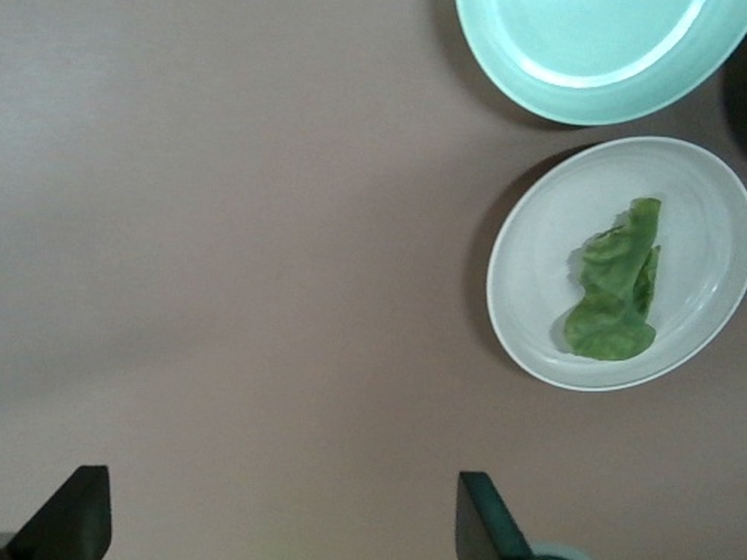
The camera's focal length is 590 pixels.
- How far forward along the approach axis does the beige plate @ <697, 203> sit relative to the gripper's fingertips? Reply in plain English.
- 27.0 cm in the pointing direction.
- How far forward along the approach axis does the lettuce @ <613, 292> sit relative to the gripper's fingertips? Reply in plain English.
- 25.4 cm in the pointing direction.
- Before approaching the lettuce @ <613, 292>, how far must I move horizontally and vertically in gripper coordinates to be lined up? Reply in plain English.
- The sideways and vertical offset from the gripper's axis to the lettuce @ <613, 292> is 21.6 cm to the right and 2.9 cm up.
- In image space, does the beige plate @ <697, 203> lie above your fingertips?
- Yes.
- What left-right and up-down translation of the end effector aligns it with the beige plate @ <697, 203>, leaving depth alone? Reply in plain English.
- Jog 28.3 cm to the right and 9.3 cm up.
